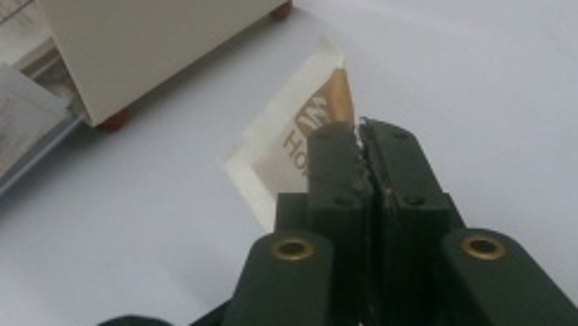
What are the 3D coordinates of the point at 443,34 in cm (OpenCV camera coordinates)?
(8.9, -7.4, 29.2)

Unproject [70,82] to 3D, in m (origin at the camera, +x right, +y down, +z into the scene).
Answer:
(-0.094, -0.035, 0.224)

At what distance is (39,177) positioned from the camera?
242mm

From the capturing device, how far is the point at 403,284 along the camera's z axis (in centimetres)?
8.0

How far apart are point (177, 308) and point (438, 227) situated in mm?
138

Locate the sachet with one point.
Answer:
(291, 139)

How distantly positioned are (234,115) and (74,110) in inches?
2.88

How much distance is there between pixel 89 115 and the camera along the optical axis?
23.3 centimetres

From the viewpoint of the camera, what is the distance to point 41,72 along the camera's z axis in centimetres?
21.0

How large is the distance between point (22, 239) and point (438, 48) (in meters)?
0.225

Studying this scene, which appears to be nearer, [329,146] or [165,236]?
[329,146]

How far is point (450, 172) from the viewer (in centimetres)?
22.4

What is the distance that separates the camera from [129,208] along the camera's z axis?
8.89 inches

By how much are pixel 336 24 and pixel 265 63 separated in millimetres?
54

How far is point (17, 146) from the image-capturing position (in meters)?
0.215

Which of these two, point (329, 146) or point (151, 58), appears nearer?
point (329, 146)

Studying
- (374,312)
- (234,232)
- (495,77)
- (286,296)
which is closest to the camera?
(286,296)

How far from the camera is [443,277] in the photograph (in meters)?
0.072
